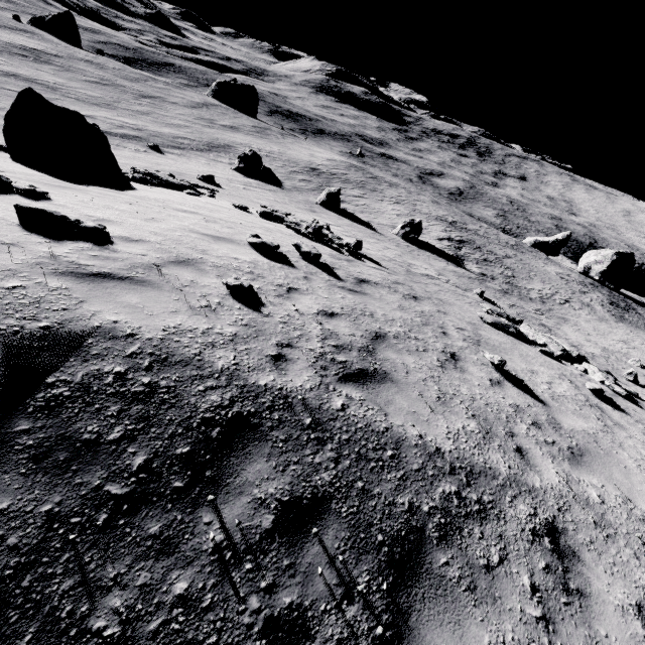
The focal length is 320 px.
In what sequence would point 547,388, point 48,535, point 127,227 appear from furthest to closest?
point 547,388 → point 127,227 → point 48,535

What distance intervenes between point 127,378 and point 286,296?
3697mm

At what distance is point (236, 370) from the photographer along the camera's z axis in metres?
3.98

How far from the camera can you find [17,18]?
256 ft

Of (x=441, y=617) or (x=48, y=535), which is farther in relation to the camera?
(x=441, y=617)

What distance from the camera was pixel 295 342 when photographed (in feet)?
16.0

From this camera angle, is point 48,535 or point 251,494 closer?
point 48,535

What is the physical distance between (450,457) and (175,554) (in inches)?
133

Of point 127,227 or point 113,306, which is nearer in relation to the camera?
point 113,306

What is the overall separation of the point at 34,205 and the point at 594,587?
10.3 metres

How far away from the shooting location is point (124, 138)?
34.8m

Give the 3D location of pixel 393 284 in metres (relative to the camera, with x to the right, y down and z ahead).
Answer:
(2.68, -1.42, 12.15)

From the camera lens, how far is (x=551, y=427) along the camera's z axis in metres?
6.29

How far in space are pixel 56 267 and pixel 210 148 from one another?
1782 inches

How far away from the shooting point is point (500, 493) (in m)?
4.22

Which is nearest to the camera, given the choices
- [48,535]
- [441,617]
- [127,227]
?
[48,535]

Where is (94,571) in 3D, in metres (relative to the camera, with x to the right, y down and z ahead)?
(-1.64, 1.80, 2.32)

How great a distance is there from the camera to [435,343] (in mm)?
7945

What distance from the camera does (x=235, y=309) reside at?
17.3 feet

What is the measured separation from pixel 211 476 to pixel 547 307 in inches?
1289

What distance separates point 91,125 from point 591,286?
57.2m

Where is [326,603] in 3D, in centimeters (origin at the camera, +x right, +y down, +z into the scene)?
(3, 236, 271)

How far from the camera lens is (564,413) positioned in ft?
23.3
